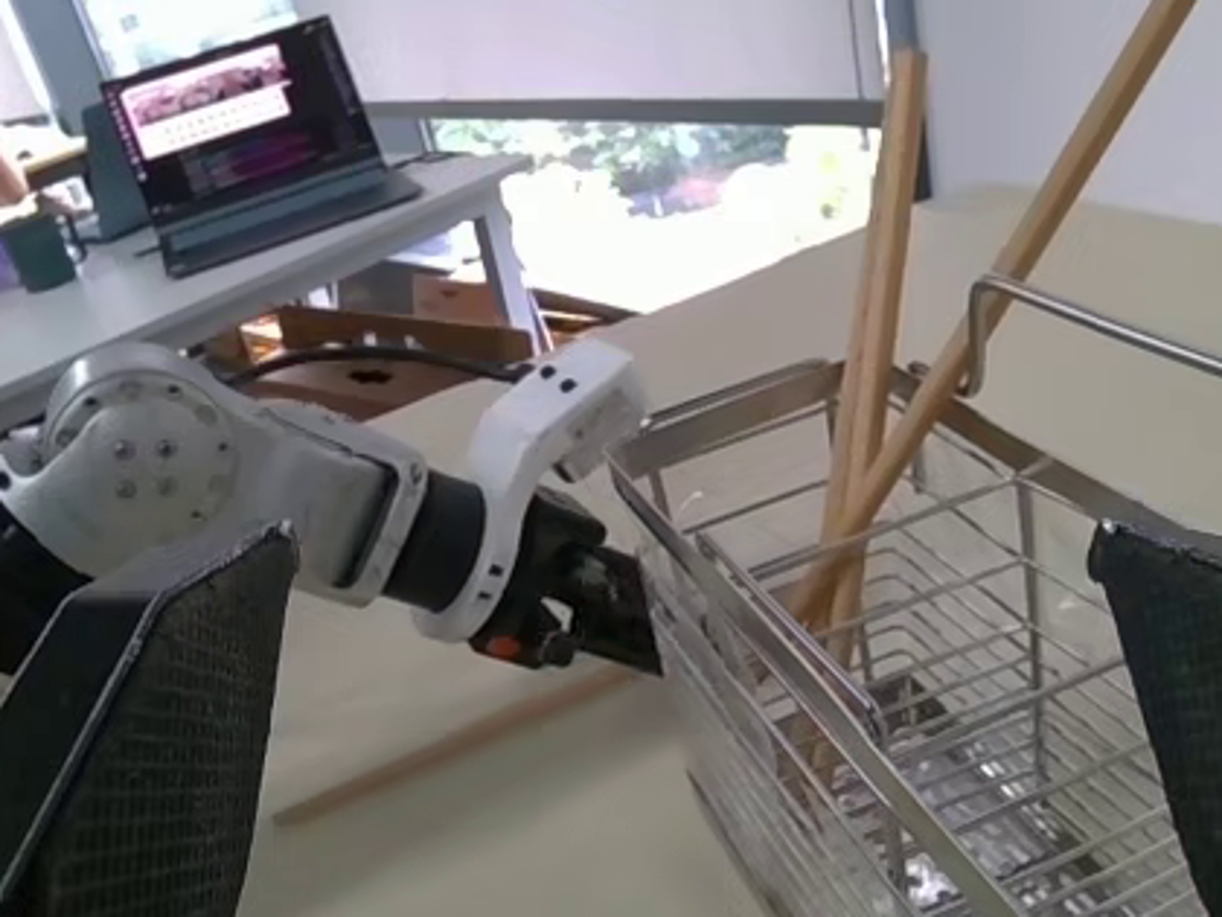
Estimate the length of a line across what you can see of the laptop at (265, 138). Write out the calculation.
Real size: about 30.0 cm
Endpoints: (138, 182), (362, 106)
Apparent size = sqrt((362 - 138)^2 + (182 - 106)^2) = 237 px
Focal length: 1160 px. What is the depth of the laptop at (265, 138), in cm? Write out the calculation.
Depth = focal length * real size / apparent size = 1160 * 30.0 / 237 = 146.8 cm
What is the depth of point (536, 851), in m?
0.379
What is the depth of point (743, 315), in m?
0.751
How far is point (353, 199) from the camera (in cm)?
138.8
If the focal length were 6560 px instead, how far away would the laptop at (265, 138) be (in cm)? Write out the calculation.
Depth = focal length * real size / apparent size = 6560 * 30.0 / 237 = 830.4 cm
